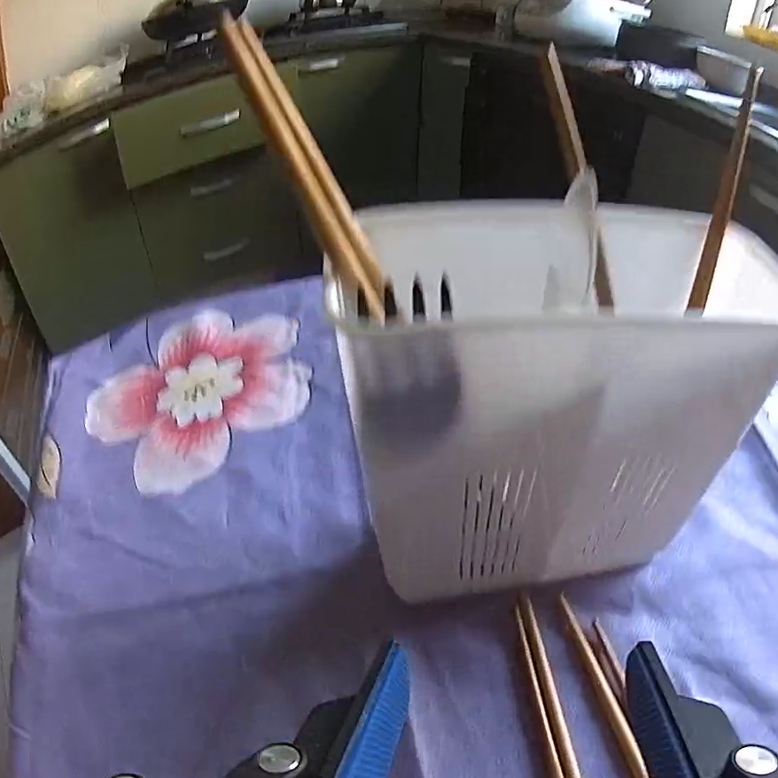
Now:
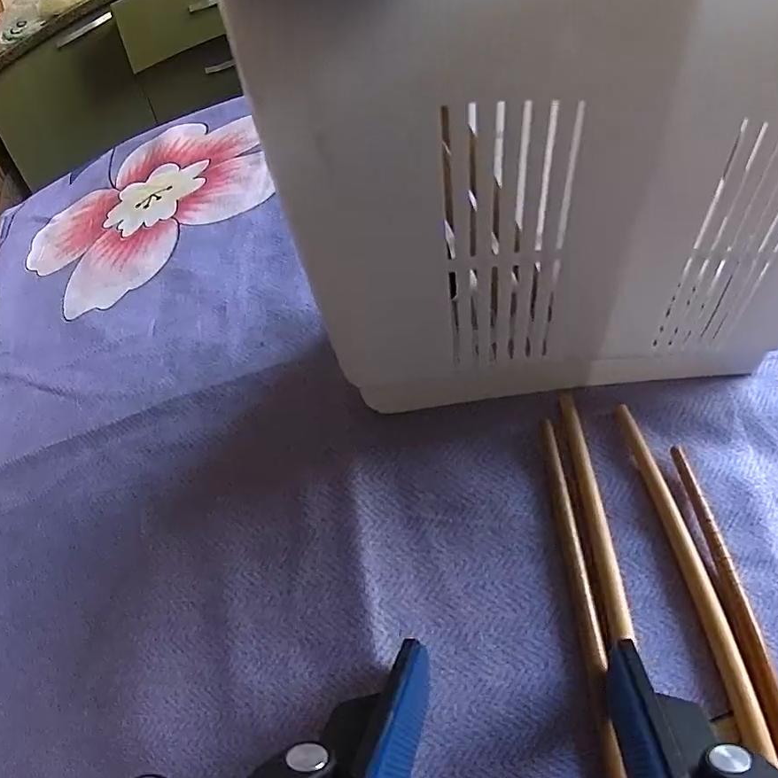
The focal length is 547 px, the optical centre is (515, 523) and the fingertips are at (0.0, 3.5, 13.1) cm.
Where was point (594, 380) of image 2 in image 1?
[543, 580]
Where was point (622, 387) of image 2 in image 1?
[561, 582]
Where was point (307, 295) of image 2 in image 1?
[346, 510]
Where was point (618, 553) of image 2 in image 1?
[557, 686]
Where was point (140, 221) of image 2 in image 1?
[192, 413]
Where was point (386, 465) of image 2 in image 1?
[414, 638]
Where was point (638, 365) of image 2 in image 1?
[571, 570]
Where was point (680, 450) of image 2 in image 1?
[597, 622]
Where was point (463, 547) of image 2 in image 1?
[466, 685]
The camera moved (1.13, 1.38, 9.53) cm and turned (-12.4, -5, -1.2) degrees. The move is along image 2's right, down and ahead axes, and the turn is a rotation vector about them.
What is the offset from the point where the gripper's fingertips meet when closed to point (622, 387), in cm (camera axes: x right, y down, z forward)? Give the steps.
In image 1: (561, 582)
Lens distortion: small
Corrected for the turn = (561, 582) rotated by (12.4, 5, 1.2) degrees = (610, 465)
Disparity in y = 465 - 387 = 78 px
Pixels from centre = 465 - 523 = -58 px
Depth = (focal length * move down - pixels from centre * move ahead) / disparity = (547 * 1.38 - (-58) * 9.53) / 78 = (754.86 - (-552.74)) / 78 = 1307.6 / 78 = 16.8 cm
Right of the camera ~ 3.4 cm
Down from the camera ~ -4.3 cm
Offset = (right, down, depth) - fingertips = (3.4, -4.3, 16.8) - (0.0, 3.5, 13.1) = (3.4, -7.8, 3.7) cm
Would the fingertips close on that exact spot? no
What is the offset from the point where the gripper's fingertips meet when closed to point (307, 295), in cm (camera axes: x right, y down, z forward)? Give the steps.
In image 1: (346, 510)
Lens distortion: too large to triangulate
Depth ~ 16.8 cm
Right of the camera ~ -7.2 cm
Down from the camera ~ -7.9 cm
Offset = (right, down, depth) - fingertips = (-7.2, -7.9, 16.8) - (0.0, 3.5, 13.1) = (-7.2, -11.4, 3.7) cm
Would the fingertips close on that exact spot? no
